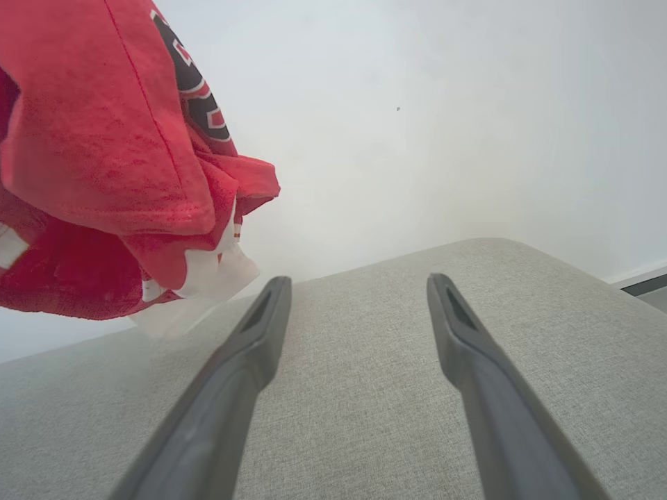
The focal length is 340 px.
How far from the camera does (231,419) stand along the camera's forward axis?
67mm

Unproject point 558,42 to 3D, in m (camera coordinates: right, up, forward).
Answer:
(0.392, 0.366, 0.566)

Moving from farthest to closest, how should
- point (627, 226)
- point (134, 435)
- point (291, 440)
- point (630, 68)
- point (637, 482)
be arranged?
point (627, 226)
point (630, 68)
point (134, 435)
point (291, 440)
point (637, 482)

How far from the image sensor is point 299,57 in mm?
554

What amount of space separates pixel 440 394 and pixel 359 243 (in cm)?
42.7

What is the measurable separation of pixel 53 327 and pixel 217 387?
751 mm

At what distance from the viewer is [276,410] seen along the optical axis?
0.838 ft

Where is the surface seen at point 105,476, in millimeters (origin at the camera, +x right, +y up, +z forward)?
(-159, -157, 234)

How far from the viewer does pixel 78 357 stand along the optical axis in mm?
412

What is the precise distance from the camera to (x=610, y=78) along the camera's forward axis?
0.584 metres

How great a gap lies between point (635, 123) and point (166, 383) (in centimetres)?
88.8

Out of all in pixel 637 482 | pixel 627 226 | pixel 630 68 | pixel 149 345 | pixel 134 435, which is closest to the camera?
pixel 637 482

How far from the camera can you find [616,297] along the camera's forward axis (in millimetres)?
304

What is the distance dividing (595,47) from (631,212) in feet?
1.131

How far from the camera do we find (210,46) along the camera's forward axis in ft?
1.772

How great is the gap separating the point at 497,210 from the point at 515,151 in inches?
4.48

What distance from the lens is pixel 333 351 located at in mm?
308

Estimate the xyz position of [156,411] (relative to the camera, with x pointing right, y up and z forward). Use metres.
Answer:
(-0.146, -0.134, 0.284)

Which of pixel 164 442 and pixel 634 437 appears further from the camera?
pixel 634 437

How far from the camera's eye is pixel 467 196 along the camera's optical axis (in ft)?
2.075

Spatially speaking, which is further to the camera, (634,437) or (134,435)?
(134,435)

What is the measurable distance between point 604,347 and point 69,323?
0.783 meters

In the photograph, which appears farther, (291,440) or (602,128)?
(602,128)
